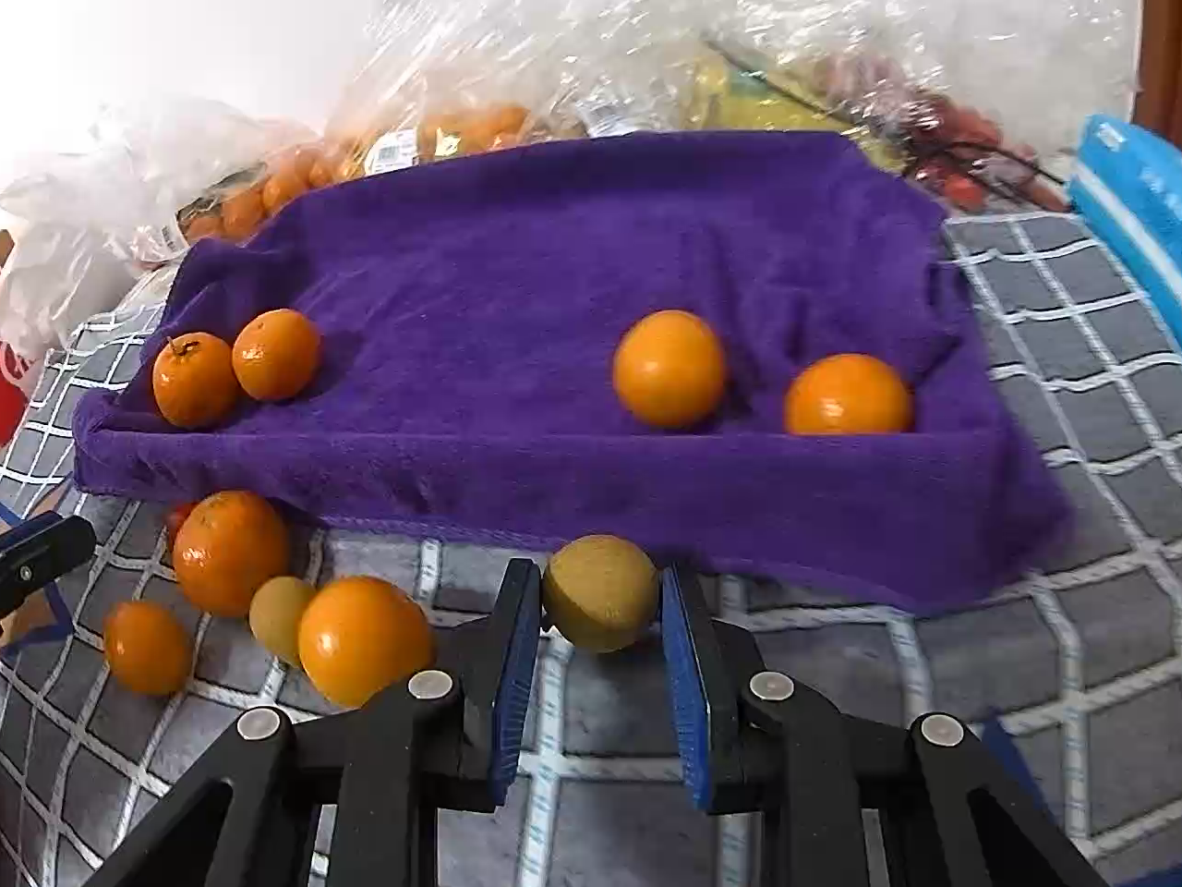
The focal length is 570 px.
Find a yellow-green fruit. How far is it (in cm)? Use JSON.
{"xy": [600, 592], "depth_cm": 11.0}
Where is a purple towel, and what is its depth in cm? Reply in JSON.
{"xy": [554, 285], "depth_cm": 23.4}
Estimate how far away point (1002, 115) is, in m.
0.255
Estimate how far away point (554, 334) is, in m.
0.212
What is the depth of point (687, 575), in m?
0.112
